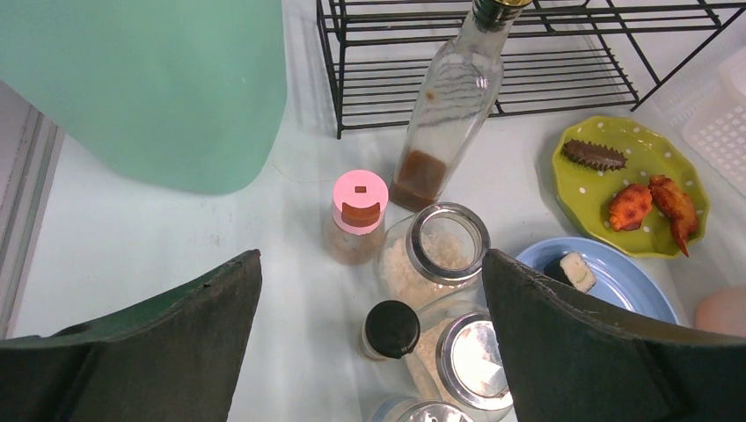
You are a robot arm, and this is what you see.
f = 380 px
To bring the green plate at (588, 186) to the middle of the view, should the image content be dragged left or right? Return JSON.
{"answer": "left"}
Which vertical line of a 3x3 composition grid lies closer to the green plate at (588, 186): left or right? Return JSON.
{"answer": "right"}
